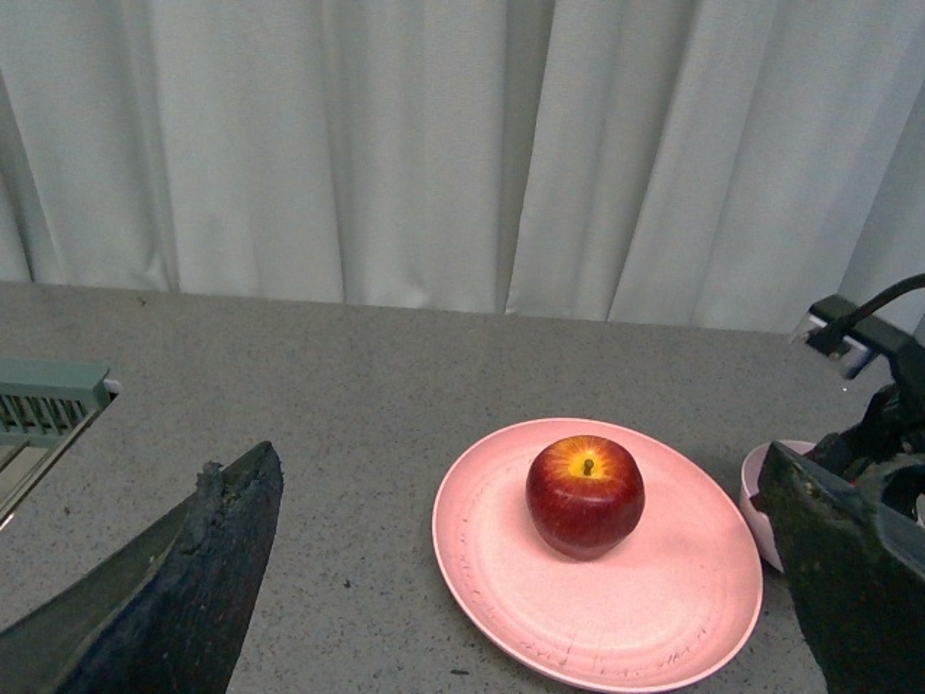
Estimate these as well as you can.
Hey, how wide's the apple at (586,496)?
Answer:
about 3.1 inches
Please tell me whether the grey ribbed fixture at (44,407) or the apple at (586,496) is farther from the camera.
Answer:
the grey ribbed fixture
